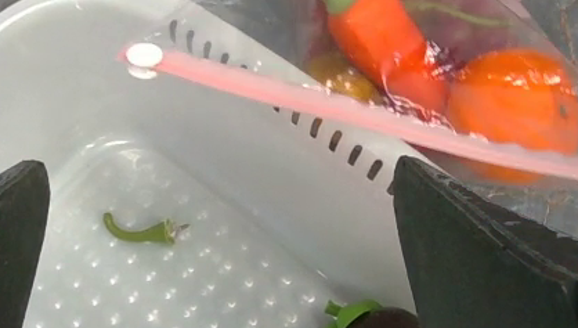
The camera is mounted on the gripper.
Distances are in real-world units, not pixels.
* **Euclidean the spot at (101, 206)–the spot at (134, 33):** 150 millimeters
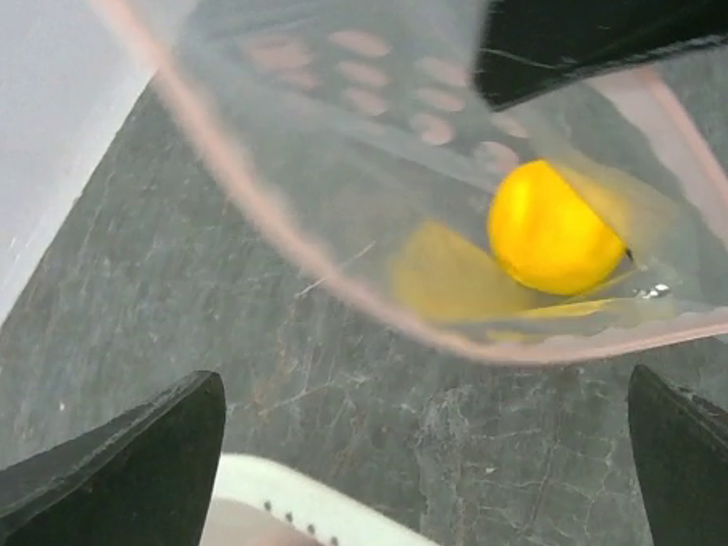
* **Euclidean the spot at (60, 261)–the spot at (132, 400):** 183 millimeters
